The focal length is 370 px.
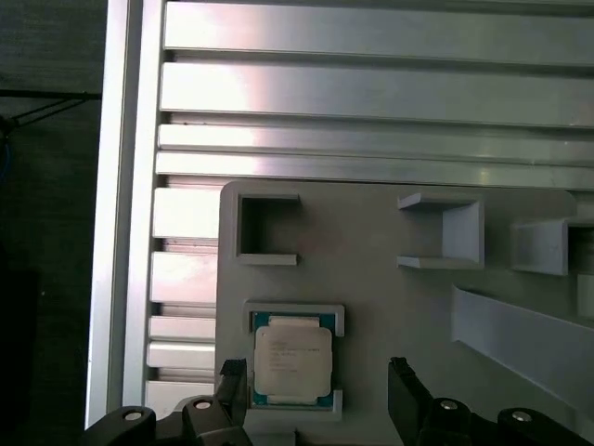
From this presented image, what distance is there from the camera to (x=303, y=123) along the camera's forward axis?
23.3cm

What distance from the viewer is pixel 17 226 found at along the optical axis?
3.567ft

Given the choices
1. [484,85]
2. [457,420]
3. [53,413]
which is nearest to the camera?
[457,420]

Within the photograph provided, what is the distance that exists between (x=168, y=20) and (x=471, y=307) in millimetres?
252

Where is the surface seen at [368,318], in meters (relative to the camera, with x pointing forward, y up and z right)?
(0.220, -0.054, 0.043)

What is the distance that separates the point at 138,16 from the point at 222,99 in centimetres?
7.8

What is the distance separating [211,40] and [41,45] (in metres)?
1.224

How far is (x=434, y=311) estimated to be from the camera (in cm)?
22.0

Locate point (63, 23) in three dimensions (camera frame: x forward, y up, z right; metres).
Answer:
(1.119, 0.624, -0.712)

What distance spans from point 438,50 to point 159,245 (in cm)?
21.6

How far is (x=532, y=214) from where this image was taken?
8.79 inches

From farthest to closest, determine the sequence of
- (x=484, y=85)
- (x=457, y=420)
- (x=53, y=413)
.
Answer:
(x=53, y=413) > (x=484, y=85) > (x=457, y=420)

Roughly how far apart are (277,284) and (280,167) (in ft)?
0.237

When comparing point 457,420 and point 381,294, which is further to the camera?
point 381,294

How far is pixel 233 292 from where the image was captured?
0.722 feet

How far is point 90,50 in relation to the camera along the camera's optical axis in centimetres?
111.3

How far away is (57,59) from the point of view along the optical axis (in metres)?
1.115

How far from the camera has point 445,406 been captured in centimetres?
10.7

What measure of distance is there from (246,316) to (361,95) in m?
0.152

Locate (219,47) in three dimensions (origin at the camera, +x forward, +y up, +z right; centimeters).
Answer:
(23.3, 11.4, -4.8)

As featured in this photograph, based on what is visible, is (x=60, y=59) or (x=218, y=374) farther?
(x=60, y=59)

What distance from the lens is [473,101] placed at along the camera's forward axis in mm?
231

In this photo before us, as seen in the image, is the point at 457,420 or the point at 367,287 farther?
the point at 367,287
